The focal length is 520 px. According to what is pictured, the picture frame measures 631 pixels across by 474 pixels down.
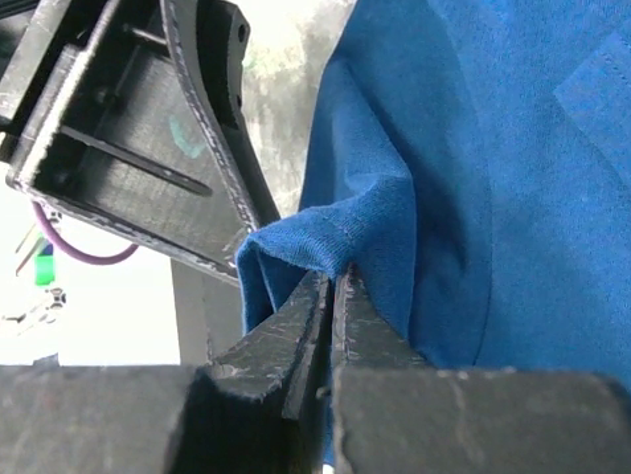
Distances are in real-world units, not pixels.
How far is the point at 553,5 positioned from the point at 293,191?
17.0 centimetres

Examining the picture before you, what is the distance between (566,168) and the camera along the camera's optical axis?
162 millimetres

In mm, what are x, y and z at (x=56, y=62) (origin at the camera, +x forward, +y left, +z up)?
(174, 85, 57)

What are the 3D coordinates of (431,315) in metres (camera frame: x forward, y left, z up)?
(0.201, -0.045, -0.030)

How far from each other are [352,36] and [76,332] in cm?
60.4

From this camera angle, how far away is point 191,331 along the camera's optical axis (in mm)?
397

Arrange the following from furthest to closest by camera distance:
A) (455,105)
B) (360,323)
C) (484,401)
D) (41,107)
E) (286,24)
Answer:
(286,24) > (455,105) > (41,107) > (360,323) > (484,401)

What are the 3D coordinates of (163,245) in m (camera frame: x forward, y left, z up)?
(0.177, 0.050, -0.003)

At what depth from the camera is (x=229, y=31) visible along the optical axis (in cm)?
21.3

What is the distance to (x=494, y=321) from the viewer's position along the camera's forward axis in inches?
7.22

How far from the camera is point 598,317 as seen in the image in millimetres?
156

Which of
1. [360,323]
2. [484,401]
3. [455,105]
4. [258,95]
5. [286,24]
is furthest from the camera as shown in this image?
[258,95]

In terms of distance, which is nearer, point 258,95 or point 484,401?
point 484,401

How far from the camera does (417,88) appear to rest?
0.697 ft

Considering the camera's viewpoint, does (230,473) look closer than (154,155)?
Yes

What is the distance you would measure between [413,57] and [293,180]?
0.355 ft

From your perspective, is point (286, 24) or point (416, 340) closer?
point (416, 340)

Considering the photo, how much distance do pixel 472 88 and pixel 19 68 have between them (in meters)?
0.156

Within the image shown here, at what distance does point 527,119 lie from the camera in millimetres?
172

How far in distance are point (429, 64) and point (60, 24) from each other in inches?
5.29

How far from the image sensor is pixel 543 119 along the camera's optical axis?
0.168 m

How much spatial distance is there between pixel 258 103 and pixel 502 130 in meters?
0.185

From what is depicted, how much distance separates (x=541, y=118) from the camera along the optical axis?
6.63 inches
